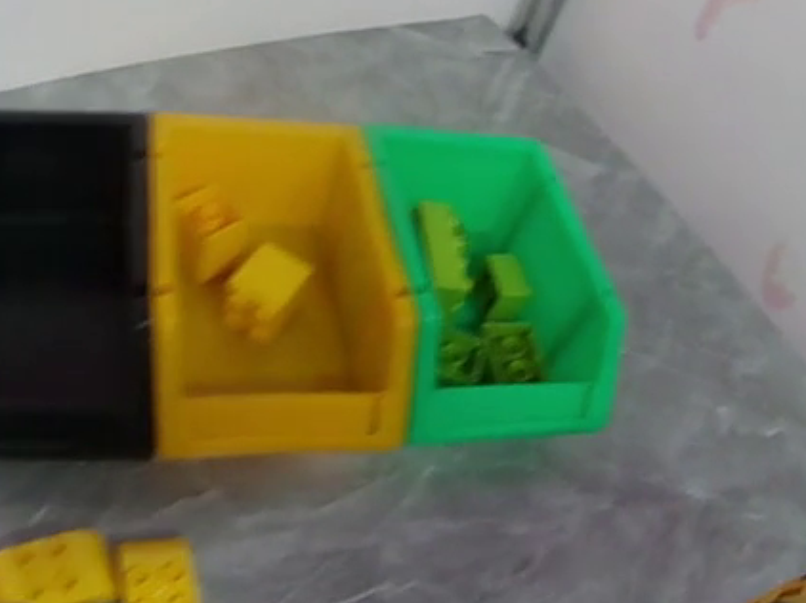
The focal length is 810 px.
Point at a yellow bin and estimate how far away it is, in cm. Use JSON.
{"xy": [302, 197], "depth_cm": 48.2}
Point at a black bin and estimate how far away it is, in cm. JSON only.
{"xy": [21, 306], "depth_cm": 40.3}
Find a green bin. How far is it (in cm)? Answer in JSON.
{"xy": [499, 182], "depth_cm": 51.0}
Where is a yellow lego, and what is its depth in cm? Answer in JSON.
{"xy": [159, 588], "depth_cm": 31.5}
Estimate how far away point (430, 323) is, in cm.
38.0
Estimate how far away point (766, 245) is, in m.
0.650
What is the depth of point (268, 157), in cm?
45.2
